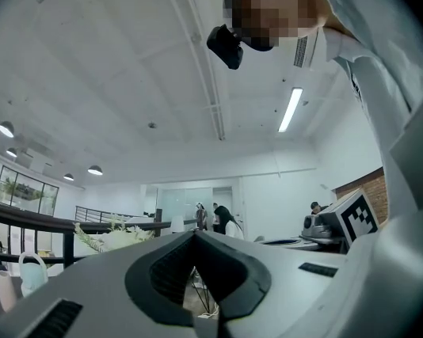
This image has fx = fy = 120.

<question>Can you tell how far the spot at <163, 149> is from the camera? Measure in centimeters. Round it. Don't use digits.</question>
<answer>three hundred ninety-nine centimetres</answer>
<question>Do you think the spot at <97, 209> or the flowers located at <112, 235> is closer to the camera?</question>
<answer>the flowers located at <112, 235></answer>
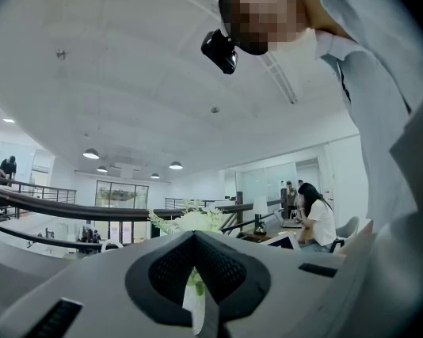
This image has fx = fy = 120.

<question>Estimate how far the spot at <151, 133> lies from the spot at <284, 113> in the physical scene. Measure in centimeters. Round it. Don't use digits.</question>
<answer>four hundred fifty-two centimetres</answer>
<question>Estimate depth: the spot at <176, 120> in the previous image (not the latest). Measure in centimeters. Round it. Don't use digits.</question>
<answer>three hundred fifteen centimetres</answer>
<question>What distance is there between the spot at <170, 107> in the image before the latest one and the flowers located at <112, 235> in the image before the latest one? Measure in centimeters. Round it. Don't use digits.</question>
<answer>three hundred nineteen centimetres</answer>
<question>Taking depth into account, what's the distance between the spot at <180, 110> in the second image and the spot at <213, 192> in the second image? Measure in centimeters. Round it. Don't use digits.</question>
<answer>three hundred thirty-six centimetres</answer>
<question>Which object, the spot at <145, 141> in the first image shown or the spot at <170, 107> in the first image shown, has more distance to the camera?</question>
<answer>the spot at <145, 141> in the first image shown</answer>
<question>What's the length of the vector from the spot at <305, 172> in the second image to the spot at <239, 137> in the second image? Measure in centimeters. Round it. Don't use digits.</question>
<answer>three hundred eight centimetres</answer>
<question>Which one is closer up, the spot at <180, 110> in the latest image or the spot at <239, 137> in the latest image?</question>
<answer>the spot at <180, 110> in the latest image</answer>
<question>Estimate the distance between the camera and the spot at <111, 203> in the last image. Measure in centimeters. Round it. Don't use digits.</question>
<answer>five hundred twenty-two centimetres</answer>
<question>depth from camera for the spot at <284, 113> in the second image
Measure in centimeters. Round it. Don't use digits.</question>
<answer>two hundred eighty-six centimetres</answer>
